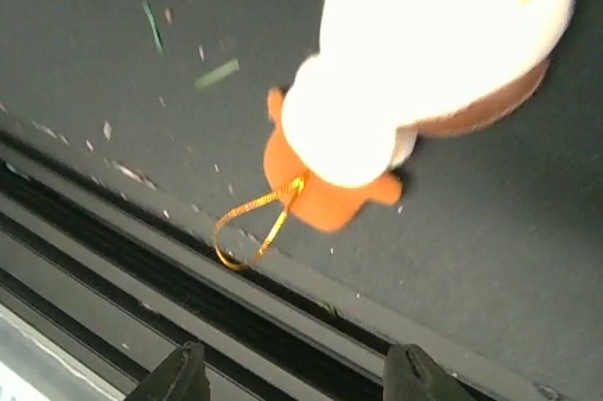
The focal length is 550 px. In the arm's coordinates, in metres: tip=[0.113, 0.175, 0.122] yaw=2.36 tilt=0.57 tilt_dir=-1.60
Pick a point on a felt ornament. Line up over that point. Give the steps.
Felt ornament: pixel (449, 0)
Where the gripper would land: (422, 260)
Offset right in the image ≈ 0.012 m
Offset up in the image ≈ 0.087 m
Image right, in the arm's axes = (cos(yaw), sin(yaw)) = (cos(2.36), sin(2.36)) = (-0.710, 0.704)
Image up, in the arm's axes = (-sin(yaw), cos(yaw)) = (-0.704, -0.710)
Move = offset right · image right + offset up · image up = 0.012 · (-0.710, 0.704) + 0.087 · (-0.704, -0.710) = (-0.070, -0.053) m
Goal = tip + move = (0.113, 0.175) + (-0.070, -0.053) = (0.043, 0.122) m
Distance to move = √((-0.070)² + (-0.053)²) = 0.088 m
Lined up already (within 0.02 m)? 0.088 ≥ 0.02, so no
